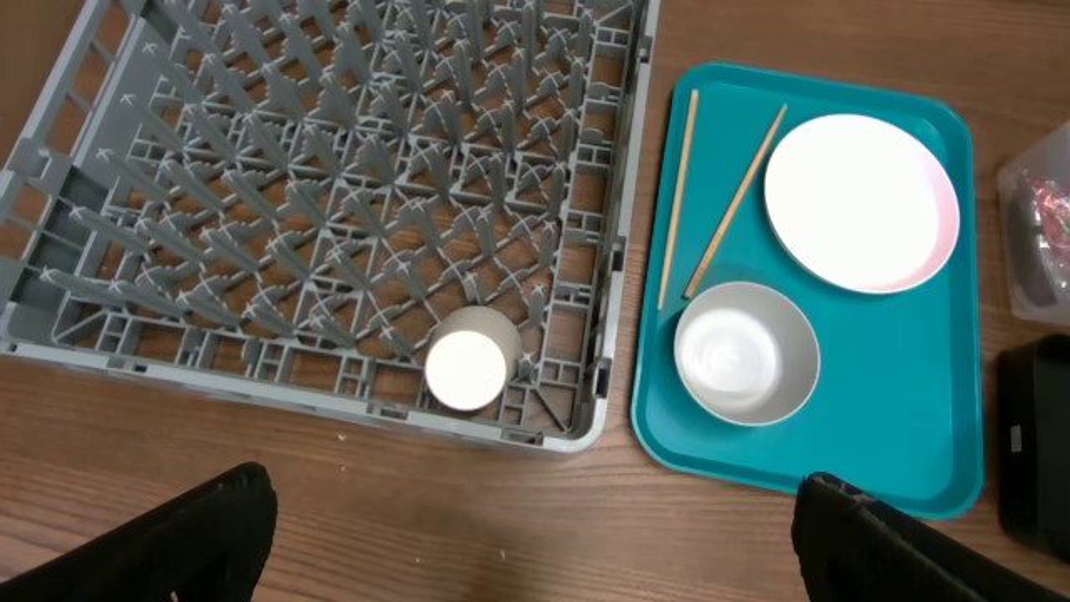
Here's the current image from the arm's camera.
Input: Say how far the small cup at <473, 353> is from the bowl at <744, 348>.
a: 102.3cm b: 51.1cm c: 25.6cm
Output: c
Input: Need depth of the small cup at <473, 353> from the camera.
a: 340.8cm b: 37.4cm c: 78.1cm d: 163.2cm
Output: b
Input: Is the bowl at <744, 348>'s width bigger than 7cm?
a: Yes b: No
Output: a
